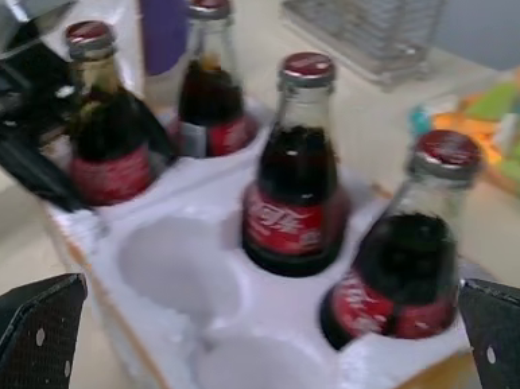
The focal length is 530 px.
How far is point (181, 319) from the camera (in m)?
0.262
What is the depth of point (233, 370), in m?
0.261
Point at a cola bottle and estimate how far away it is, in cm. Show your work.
Pixel: (398, 290)
Edges: (375, 332), (480, 153)
Size in pixels = √((480 - 375)² + (332 - 153)²) = 208 px
Actual size ≈ 8.9 cm
Distance from the camera = focal length · actual size / size in pixels = 530 · 8.9 / 208 = 22.7 cm
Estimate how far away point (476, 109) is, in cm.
44.6
